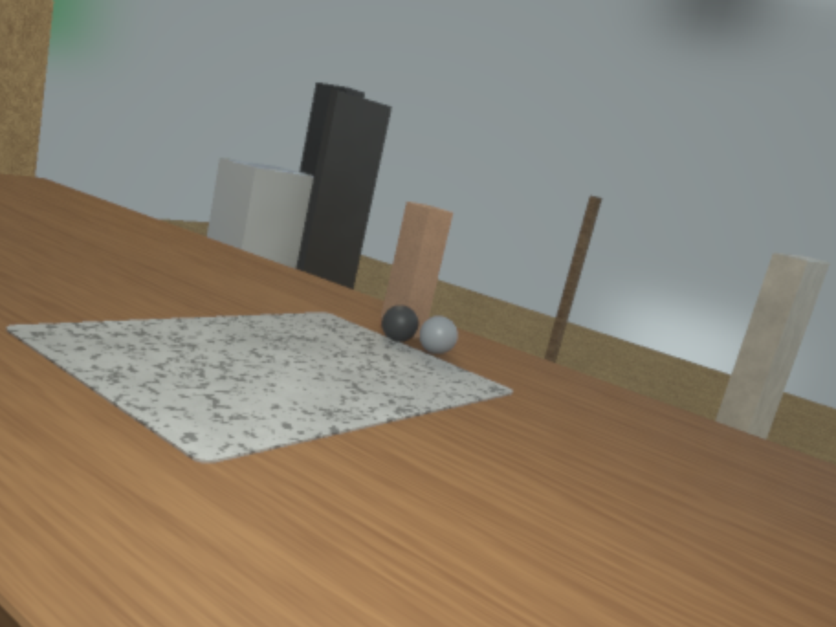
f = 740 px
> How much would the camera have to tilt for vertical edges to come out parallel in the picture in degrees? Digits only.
11
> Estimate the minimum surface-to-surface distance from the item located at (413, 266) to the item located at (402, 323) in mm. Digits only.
8
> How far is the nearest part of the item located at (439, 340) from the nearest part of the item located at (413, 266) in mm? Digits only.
36
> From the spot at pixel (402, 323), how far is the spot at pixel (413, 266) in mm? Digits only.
74
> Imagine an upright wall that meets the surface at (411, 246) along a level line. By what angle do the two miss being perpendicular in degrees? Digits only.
89
